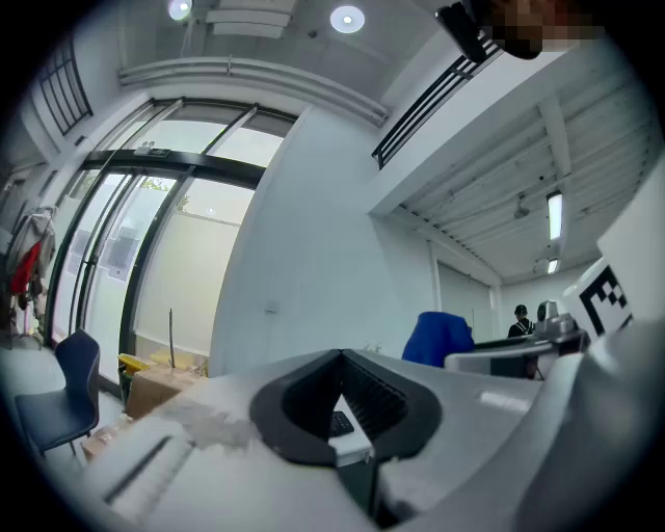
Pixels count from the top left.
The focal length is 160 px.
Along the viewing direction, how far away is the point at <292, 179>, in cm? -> around 139.2cm
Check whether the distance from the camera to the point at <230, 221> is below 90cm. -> no
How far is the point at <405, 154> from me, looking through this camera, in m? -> around 1.176m
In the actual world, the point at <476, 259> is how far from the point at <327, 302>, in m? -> around 3.361m
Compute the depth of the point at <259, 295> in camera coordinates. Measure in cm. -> around 103.3cm
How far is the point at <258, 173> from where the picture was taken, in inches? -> around 59.5in
